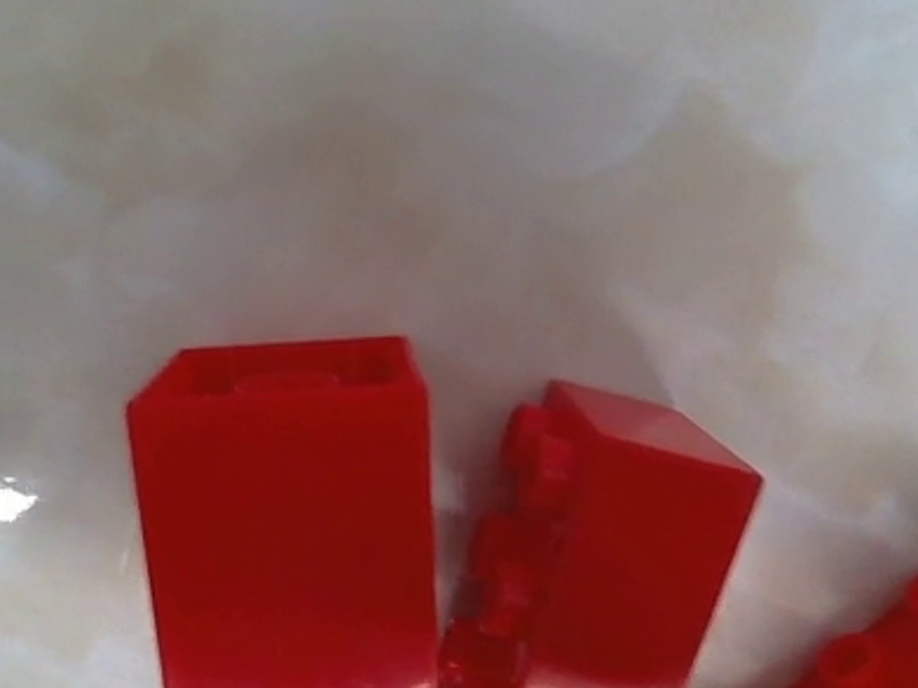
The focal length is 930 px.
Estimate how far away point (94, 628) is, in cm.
13.6
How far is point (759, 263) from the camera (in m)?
0.125
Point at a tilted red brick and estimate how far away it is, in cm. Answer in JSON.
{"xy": [591, 642], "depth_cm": 10.7}
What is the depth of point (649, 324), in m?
0.127
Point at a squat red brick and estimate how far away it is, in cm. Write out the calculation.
Pixel: (282, 523)
Endpoints: (144, 547), (436, 527)
Apparent size = √((436 - 144)² + (547 - 527)²) = 293 px
Real size ≈ 3.1 cm
Depth = focal length × real size / apparent size = 930 × 3.1 / 293 = 9.8 cm
